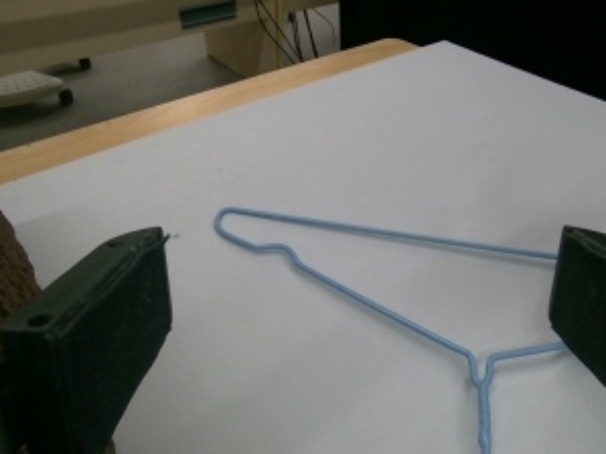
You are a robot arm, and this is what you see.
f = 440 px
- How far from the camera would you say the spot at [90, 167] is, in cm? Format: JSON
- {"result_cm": 40.9}
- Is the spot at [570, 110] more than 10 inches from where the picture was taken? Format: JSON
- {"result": true}
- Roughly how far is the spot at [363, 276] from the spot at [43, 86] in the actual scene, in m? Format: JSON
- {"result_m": 1.739}
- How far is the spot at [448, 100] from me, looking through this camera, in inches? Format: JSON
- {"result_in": 20.2}
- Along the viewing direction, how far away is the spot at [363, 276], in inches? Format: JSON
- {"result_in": 12.3}
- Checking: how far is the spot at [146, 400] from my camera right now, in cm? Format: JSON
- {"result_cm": 24.4}
